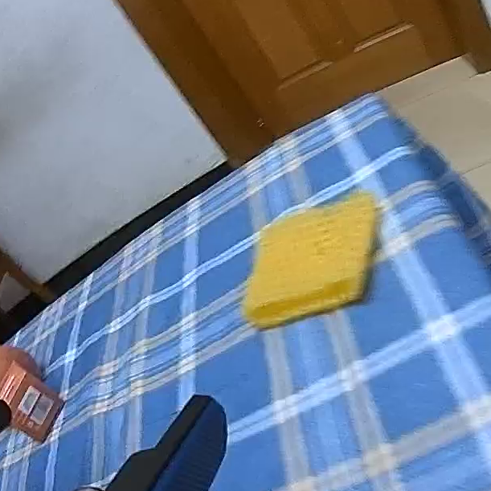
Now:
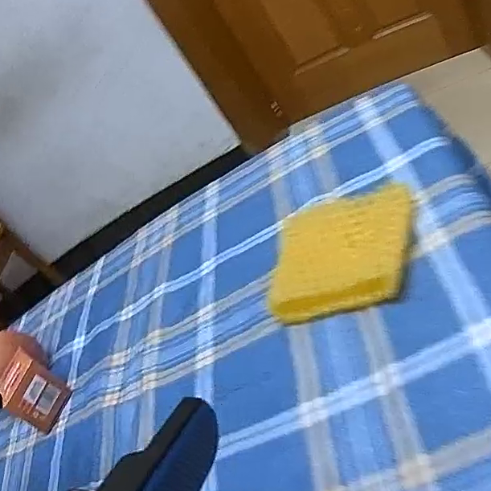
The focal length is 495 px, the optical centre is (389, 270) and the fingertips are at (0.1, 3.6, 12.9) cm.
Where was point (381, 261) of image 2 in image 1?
[346, 265]
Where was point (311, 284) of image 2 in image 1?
[281, 290]
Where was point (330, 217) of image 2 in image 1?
[301, 226]
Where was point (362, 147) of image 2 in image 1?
[333, 159]
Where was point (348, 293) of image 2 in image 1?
[316, 296]
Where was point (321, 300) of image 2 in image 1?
[291, 304]
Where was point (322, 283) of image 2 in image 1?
[292, 288]
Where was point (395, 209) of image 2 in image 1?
[361, 216]
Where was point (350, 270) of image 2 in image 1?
[318, 275]
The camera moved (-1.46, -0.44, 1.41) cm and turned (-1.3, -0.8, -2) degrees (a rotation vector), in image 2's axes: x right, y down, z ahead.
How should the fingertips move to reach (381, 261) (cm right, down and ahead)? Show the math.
In image 1: (346, 265)
Lens distortion: small
Without the rotation = (346, 265) rotated by (1.3, 0.8, 2) degrees = (353, 252)
Parallax in x = 353 − 381 = -28 px
Pixels from centre = 353 − 389 = -36 px
Depth = (focal length × move right − pixels from centre × move ahead) ÷ parallax = (495 × (-1.46) − (-36) × 1.41) ÷ (-28) = (-722.7 − (-50.76)) ÷ (-28) = -671.94 ÷ (-28) = 24.0 cm
Right of the camera = (x − centre x) × depth ÷ focal length = (381 − 389) × 24.0 ÷ 495 = -0.4 cm
Down from the camera = (y − centre y) × depth ÷ focal length = (261 − 270) × 24.0 ÷ 495 = -0.4 cm
From the fingertips = (right, down, depth) − fingertips = (-0.4, -0.4, 24.0) − (0.1, 3.6, 12.9) = (-0.5, -4.0, 11.1) cm
Between the fingers? no
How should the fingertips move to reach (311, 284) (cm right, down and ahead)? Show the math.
In image 1: (281, 290)
Lens distortion: small
Without the rotation = (281, 290) rotated by (1.3, 0.8, 2) degrees = (288, 275)
Parallax in x = 288 − 311 = -23 px
Pixels from centre = 288 − 389 = -101 px
Depth = (focal length × move right − pixels from centre × move ahead) ÷ parallax = (495 × (-1.46) − (-101) × 1.41) ÷ (-23) = (-722.7 − (-142.41)) ÷ (-23) = -580.29 ÷ (-23) = 25.2 cm
Right of the camera = (x − centre x) × depth ÷ focal length = (311 − 389) × 25.2 ÷ 495 = -4.0 cm
Down from the camera = (y − centre y) × depth ÷ focal length = (284 − 270) × 25.2 ÷ 495 = 0.7 cm
From the fingertips = (right, down, depth) − fingertips = (-4.0, 0.7, 25.2) − (0.1, 3.6, 12.9) = (-4.1, -2.9, 12.3) cm
Between the fingers? no
